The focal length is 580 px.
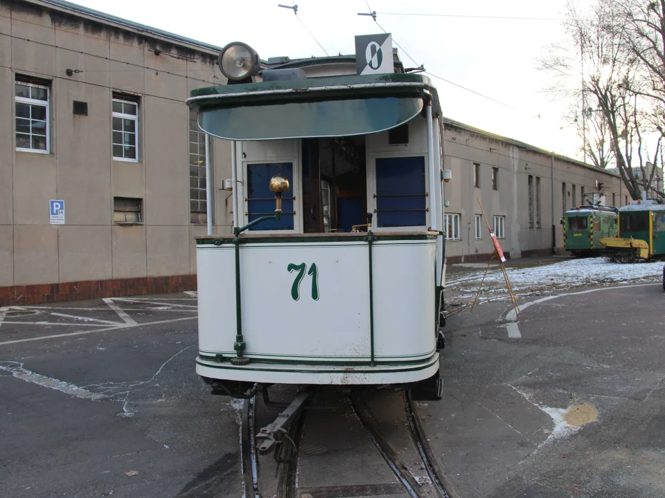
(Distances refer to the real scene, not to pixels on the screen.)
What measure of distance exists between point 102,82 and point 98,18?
1.68 metres

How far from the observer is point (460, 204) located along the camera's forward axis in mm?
29797

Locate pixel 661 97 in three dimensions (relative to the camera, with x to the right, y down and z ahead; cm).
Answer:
(1862, -857, 3306)

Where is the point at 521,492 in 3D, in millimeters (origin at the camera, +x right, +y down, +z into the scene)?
(1280, 1651, 3953)

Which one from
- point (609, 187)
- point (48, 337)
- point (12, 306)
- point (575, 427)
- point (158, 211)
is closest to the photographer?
point (575, 427)

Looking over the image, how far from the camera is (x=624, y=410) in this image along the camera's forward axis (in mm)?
5689

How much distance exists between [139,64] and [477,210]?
66.1 feet

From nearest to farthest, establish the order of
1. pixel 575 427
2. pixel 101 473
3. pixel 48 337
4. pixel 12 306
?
pixel 101 473, pixel 575 427, pixel 48 337, pixel 12 306

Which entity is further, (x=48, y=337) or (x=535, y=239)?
(x=535, y=239)

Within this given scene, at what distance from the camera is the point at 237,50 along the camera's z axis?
5.31m

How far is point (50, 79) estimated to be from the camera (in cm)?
1472

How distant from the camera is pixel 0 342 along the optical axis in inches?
372

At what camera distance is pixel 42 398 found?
6.32 metres

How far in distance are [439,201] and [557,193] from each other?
39.4m

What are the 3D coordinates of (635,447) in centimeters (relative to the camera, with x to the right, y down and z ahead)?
(246, 161, 474)

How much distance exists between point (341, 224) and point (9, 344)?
5902mm

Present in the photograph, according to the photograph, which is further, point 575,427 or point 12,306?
point 12,306

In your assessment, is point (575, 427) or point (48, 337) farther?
point (48, 337)

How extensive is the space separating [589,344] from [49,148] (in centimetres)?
1319

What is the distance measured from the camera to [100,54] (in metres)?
15.8

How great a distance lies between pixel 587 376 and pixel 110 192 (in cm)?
1311

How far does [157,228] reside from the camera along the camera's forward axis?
55.8 feet

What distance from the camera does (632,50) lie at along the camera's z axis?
32547 millimetres
